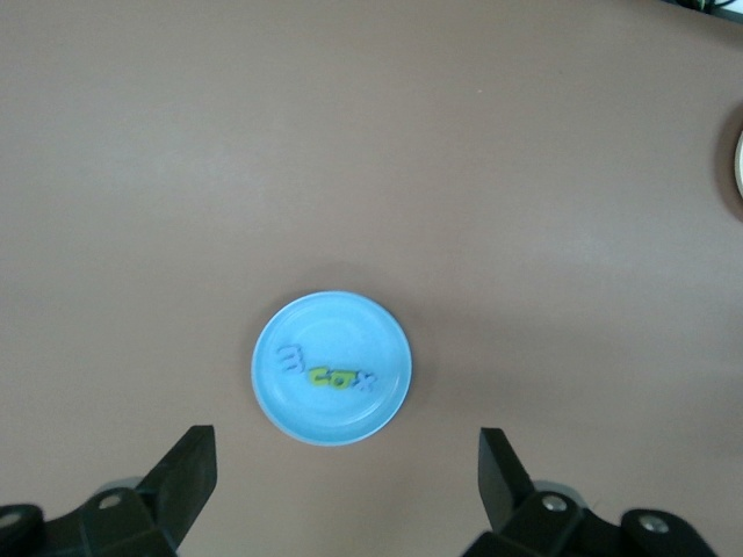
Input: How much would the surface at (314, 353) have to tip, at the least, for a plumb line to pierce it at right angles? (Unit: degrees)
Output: 1°
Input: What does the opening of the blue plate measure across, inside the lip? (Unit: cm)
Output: 18.9 centimeters
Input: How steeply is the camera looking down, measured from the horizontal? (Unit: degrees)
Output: 83°
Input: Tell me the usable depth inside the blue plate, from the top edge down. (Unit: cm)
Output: 1.9 centimeters
